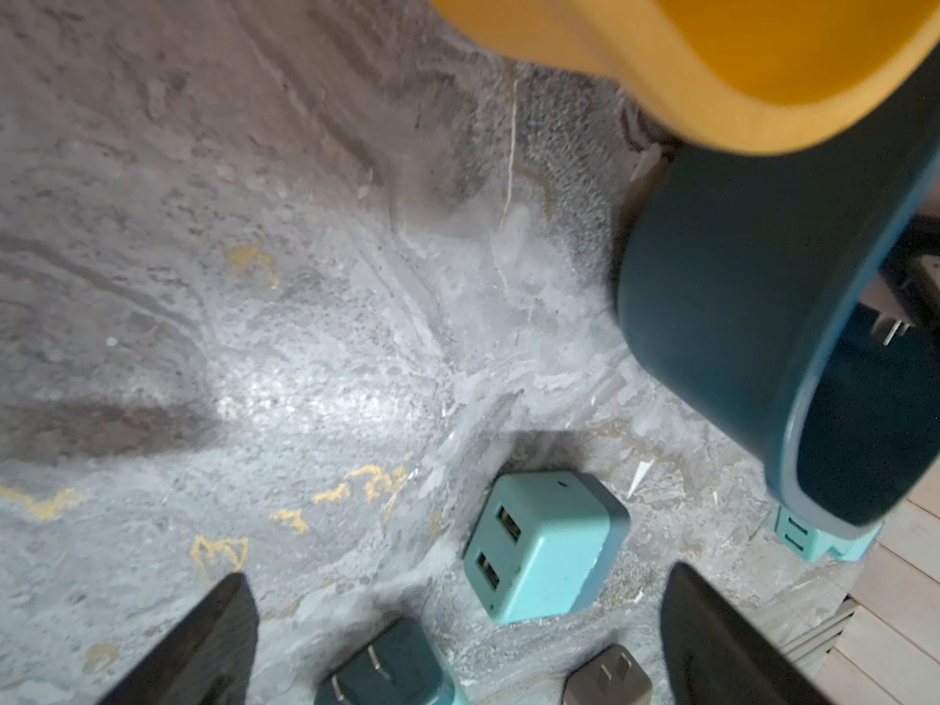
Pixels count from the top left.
### Quick one: is the blue box at pixel [551, 528] under 0.021m wide? Answer yes or no.
No

### What is the distance between the camera and the blue box at pixel [551, 528]? Give it in m.
0.151m

